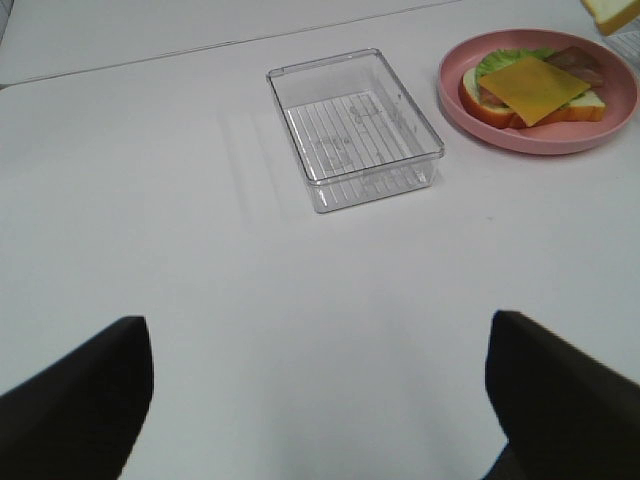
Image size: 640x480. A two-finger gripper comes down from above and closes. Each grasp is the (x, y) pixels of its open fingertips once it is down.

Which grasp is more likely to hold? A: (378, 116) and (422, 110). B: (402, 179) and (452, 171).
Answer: A

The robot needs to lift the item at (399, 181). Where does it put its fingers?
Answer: [[379, 121], [426, 112]]

